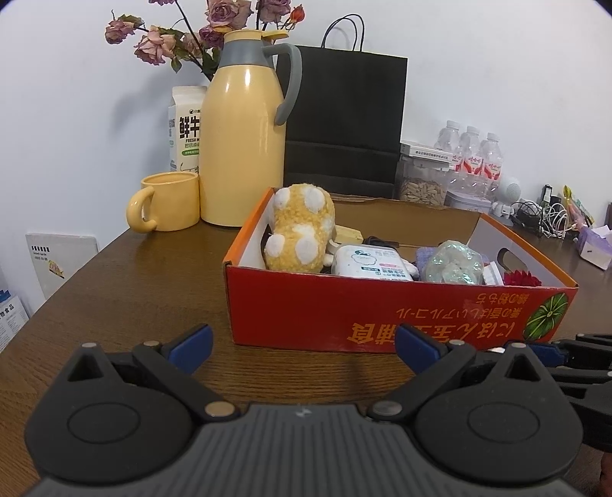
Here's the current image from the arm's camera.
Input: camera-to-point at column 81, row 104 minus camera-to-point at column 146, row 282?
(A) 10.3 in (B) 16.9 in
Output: (A) 10.3 in
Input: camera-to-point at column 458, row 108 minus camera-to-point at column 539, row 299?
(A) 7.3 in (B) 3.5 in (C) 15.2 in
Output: (C) 15.2 in
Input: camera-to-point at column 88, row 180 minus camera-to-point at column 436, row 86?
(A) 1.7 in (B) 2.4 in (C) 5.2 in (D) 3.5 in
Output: (D) 3.5 in
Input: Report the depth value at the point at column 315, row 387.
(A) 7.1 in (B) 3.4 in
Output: (A) 7.1 in
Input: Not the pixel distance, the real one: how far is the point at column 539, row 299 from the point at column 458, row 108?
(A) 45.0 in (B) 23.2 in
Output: (B) 23.2 in
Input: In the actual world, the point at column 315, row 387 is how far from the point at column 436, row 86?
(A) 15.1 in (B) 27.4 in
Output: (B) 27.4 in
